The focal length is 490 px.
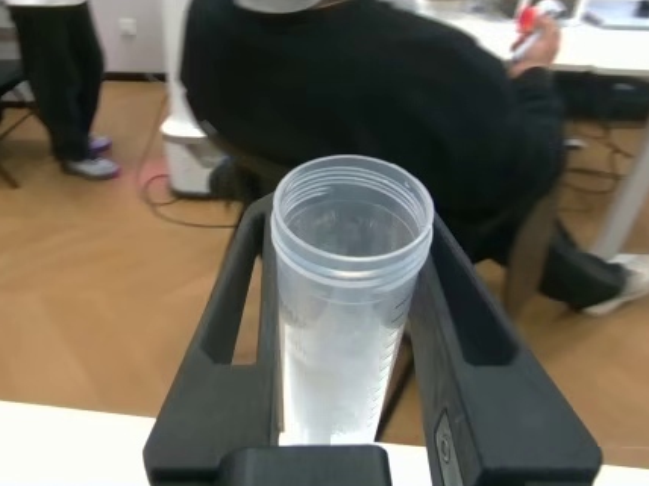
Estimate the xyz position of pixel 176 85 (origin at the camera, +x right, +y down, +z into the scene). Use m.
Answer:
(-0.557, -0.593, 1.801)

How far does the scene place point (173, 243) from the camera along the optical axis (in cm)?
175.8

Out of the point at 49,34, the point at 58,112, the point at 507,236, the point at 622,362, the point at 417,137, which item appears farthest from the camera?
the point at 58,112

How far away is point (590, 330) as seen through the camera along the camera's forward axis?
1.502 metres

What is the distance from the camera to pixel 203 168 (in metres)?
1.915

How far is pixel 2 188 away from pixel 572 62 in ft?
7.054

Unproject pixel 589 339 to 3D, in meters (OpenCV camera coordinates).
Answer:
(0.771, 0.283, 1.474)

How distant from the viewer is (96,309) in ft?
4.848

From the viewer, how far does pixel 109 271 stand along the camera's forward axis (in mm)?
1622

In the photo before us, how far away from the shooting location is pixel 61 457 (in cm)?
38.0

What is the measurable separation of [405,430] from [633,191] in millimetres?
1028

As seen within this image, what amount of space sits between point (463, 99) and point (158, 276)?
4.210 feet

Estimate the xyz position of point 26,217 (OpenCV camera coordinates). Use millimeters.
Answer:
(-1165, -100, 1842)

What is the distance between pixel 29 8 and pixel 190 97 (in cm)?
140.7

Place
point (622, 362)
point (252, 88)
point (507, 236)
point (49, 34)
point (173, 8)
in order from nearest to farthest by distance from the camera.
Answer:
point (252, 88) → point (507, 236) → point (622, 362) → point (173, 8) → point (49, 34)

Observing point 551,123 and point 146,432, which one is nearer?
point 146,432

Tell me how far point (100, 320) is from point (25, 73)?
110.4 cm

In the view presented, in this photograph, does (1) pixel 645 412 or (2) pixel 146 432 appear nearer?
(2) pixel 146 432

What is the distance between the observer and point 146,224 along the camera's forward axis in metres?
1.836

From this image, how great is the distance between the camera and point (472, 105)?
59.1 centimetres

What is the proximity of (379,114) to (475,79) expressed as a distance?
0.117 meters

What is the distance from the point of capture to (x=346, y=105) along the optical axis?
60.0 cm

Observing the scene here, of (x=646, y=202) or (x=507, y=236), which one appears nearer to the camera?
(x=507, y=236)
